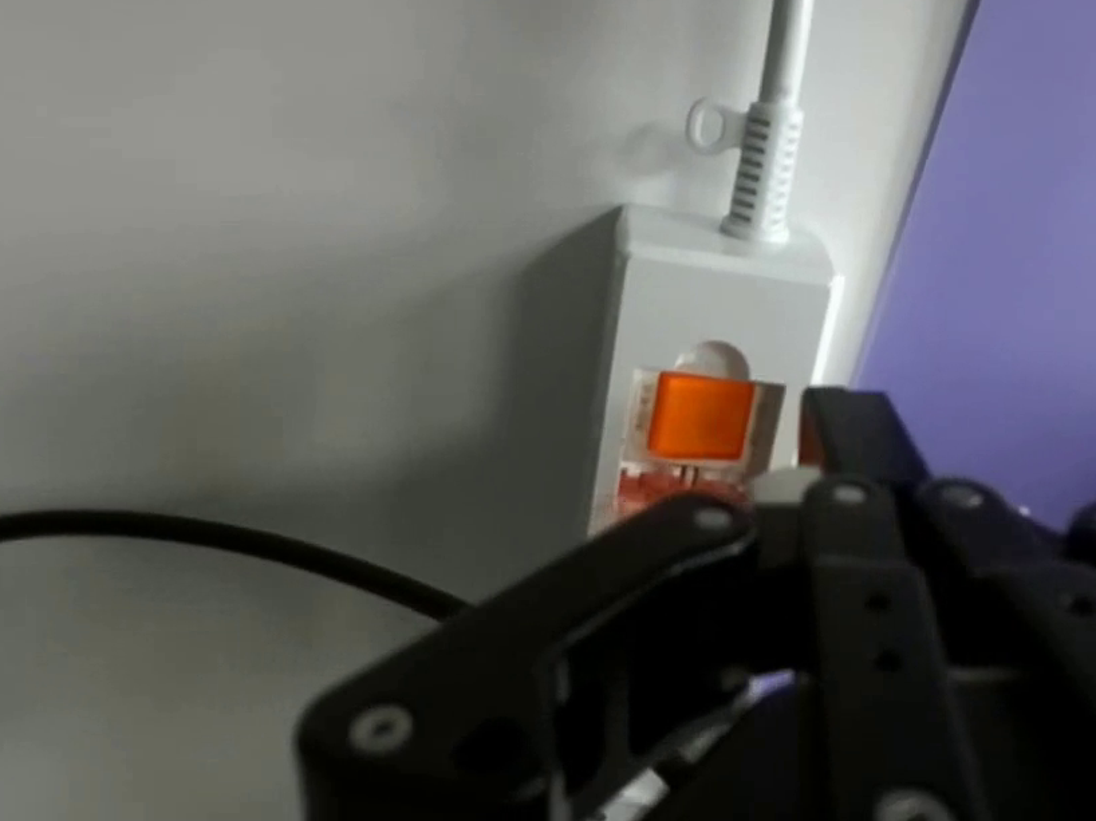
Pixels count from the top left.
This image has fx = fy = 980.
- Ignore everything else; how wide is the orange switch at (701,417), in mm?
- about 22 mm
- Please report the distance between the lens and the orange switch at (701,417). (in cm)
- about 21.9 cm
